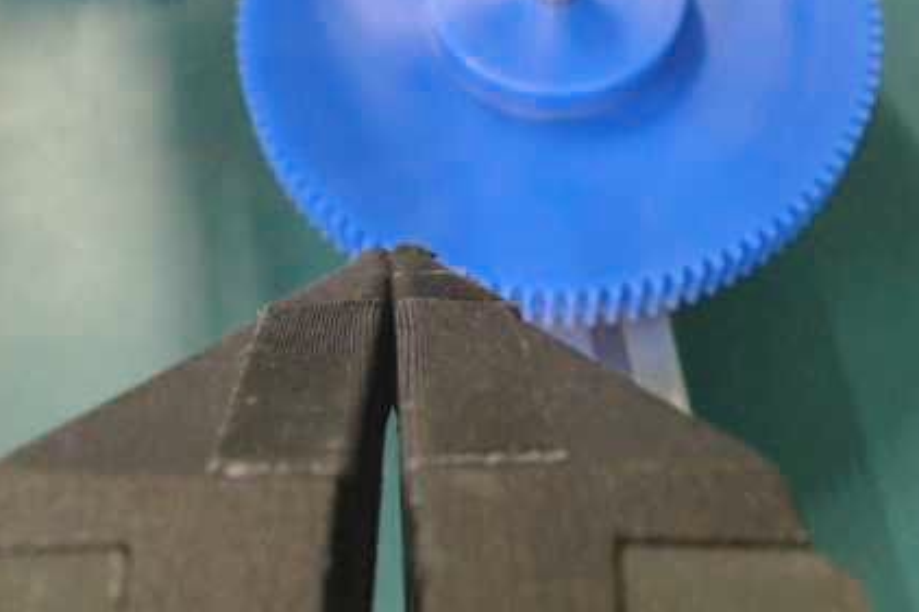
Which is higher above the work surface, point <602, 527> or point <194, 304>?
Point <602, 527> is higher.

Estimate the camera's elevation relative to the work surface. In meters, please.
The camera is at 0.333 m.

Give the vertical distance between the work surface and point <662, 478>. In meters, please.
Its height is 0.254 m.

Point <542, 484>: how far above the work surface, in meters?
It's 0.255 m up.

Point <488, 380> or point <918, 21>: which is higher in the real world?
Point <488, 380> is higher.

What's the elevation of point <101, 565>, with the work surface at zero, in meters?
It's 0.261 m up.

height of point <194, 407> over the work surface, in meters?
It's 0.246 m up.

